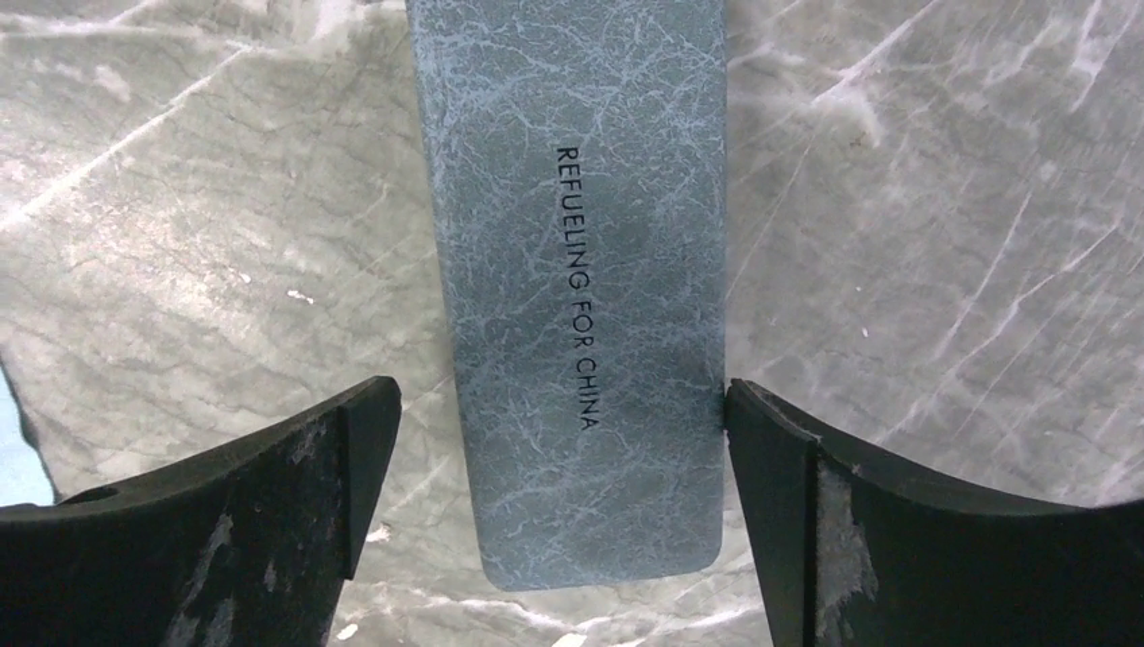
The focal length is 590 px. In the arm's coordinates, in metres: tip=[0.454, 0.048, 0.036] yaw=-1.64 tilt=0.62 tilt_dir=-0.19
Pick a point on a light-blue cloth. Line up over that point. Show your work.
Light-blue cloth: at (30, 472)
Going straight down, the gripper lands at: (560, 394)
Gap right in the picture ≈ -0.153 m
Gap up in the picture ≈ -0.030 m
Picture right, in the arm's axes = (cos(yaw), sin(yaw)) = (cos(-1.64), sin(-1.64)) = (-0.069, -0.998)
Picture up, in the arm's axes = (-sin(yaw), cos(yaw)) = (0.998, -0.069)
Move = gap right * picture right + gap up * picture up = -0.153 * (-0.069, -0.998) + (-0.030) * (0.998, -0.069) = (-0.019, 0.155) m
New position = tip + move = (0.454, 0.048) + (-0.019, 0.155) = (0.435, 0.203) m
Distance to move = sqrt((-0.019)^2 + 0.155^2) = 0.156 m
Already lined up (within 0.02 m)? 0.156 >= 0.02, so no
